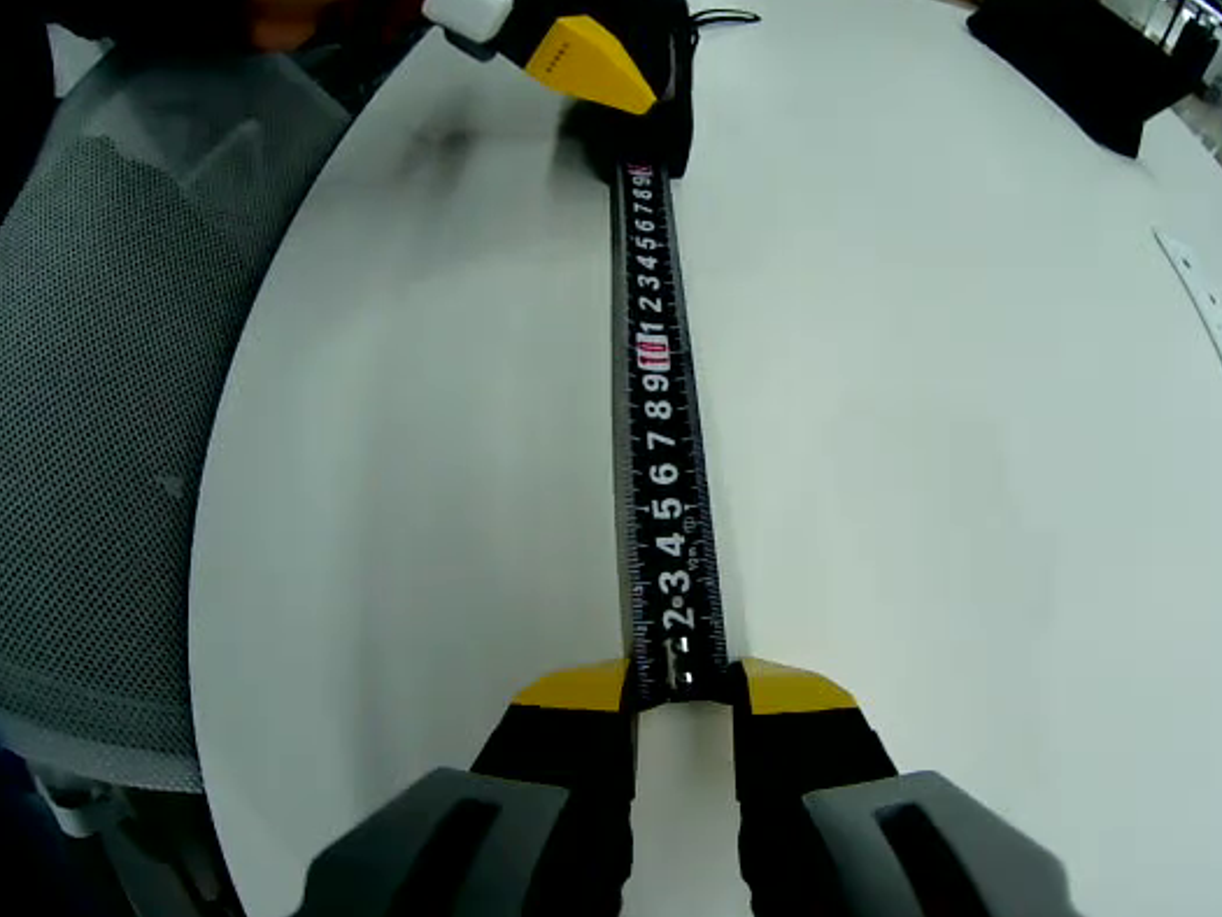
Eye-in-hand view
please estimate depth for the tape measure About 12.3 cm from the camera.
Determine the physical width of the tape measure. Roughly 2.2 cm.
